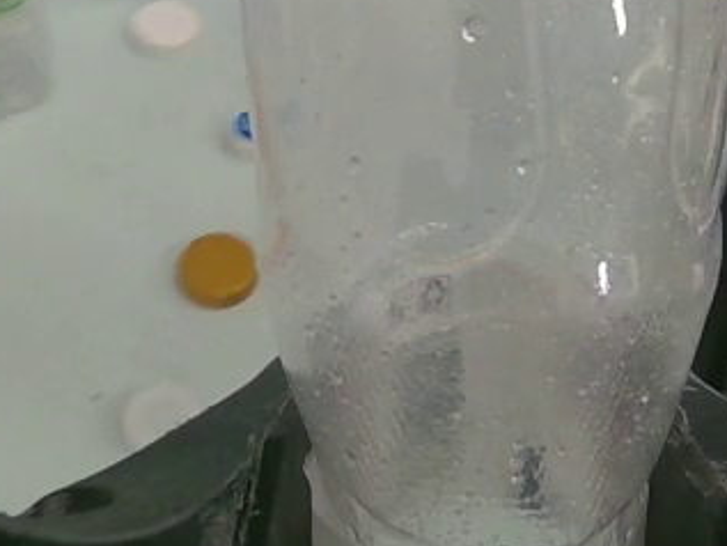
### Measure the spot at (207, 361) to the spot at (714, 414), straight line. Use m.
about 0.378 m

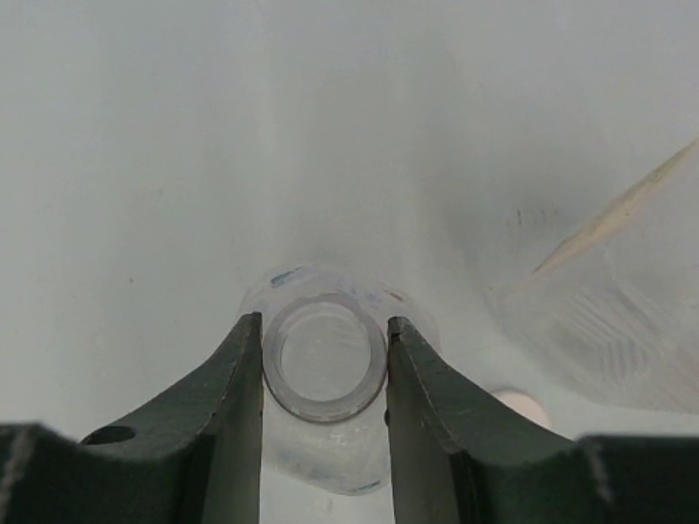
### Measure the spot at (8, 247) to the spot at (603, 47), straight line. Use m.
about 0.397 m

